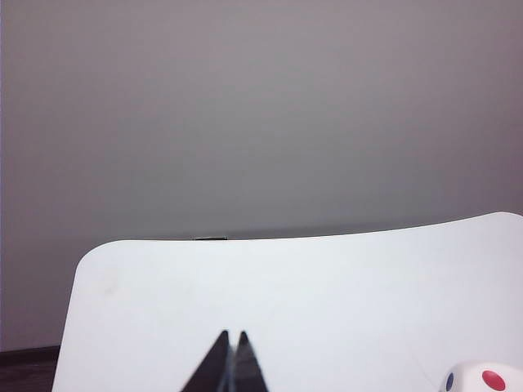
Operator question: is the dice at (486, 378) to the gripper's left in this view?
no
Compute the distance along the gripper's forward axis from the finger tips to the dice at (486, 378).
11.3 centimetres or so.
